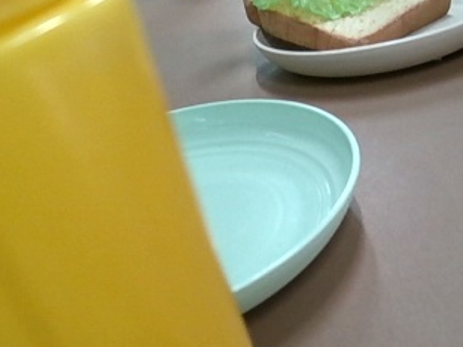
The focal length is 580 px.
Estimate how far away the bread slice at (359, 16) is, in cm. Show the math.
Actual size ≈ 15.3 cm
Edge pixels: (253, 23), (447, 11)
Size in the image = sqrt((447 - 253)^2 + (23 - 11)^2) = 194 px
Distance from the camera = focal length * actual size / size in the image = 580 * 15.3 / 194 = 45.7 cm
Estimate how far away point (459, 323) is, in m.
0.194
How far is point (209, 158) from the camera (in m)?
0.324
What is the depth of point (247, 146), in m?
0.322
